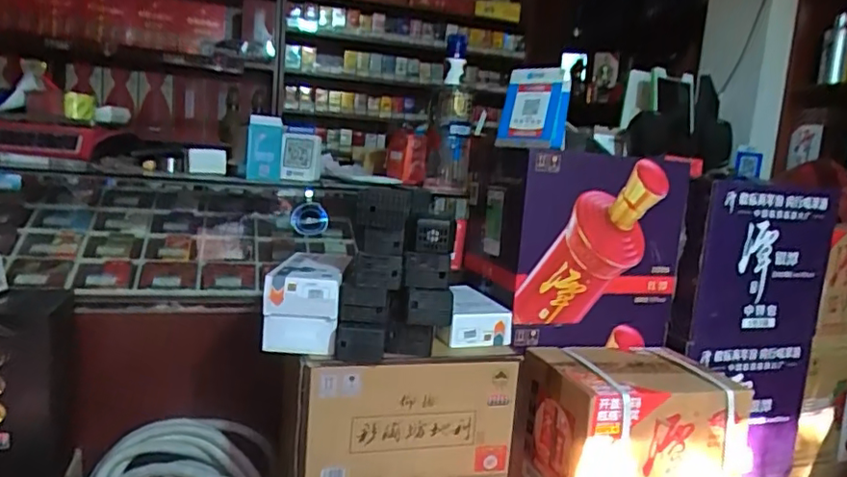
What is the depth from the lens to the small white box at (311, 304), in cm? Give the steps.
Opposite edges: (306, 252), (306, 354)
Real size across the view ≈ 17.7 cm
Apparent size = 354 - 252 = 102 px
Focal length ≈ 590 px
Distance = focal length * real size / apparent size = 590 * 17.7 / 102 = 102.4 cm
